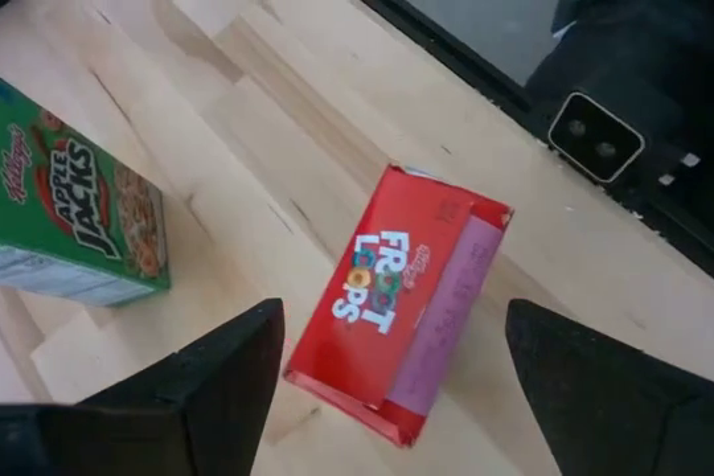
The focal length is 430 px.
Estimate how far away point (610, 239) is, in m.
0.23
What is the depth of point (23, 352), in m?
0.26
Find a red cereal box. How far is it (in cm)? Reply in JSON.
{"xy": [407, 311], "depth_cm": 11.2}
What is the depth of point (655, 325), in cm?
21.6
